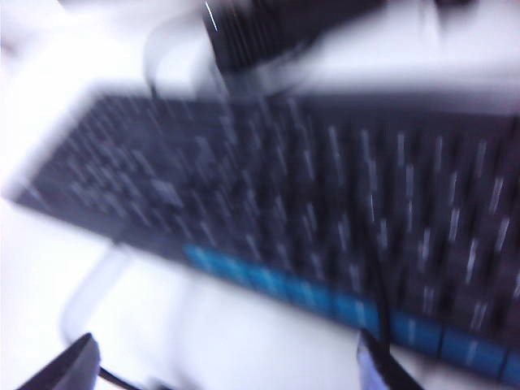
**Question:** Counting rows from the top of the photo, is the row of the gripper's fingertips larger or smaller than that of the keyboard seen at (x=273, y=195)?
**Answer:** Larger

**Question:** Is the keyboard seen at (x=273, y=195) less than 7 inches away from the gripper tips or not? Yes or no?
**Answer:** Yes

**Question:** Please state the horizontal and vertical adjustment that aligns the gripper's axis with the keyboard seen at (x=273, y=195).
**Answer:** Right by 0.5 inches; down by 1.3 inches

